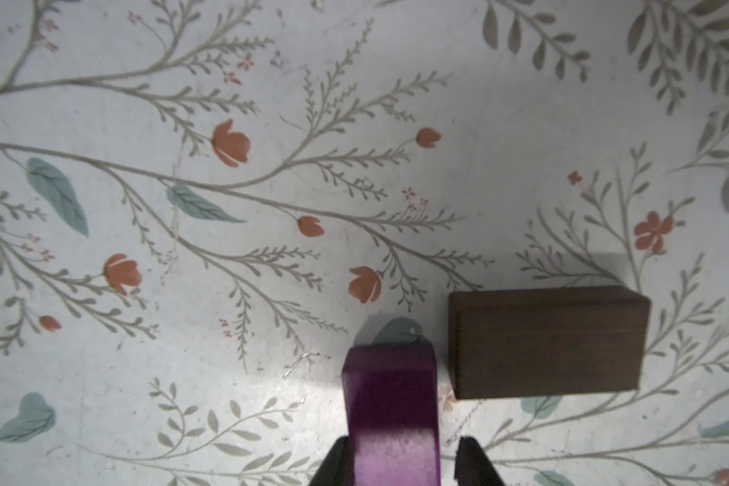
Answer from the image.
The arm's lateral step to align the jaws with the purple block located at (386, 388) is 8 millimeters left.
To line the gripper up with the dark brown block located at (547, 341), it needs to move 41 millimeters right.
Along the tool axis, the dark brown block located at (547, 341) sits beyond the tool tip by 15 millimeters.
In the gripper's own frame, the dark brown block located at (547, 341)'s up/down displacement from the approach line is 28 millimeters up.
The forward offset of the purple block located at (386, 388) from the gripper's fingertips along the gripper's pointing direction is 9 millimeters.
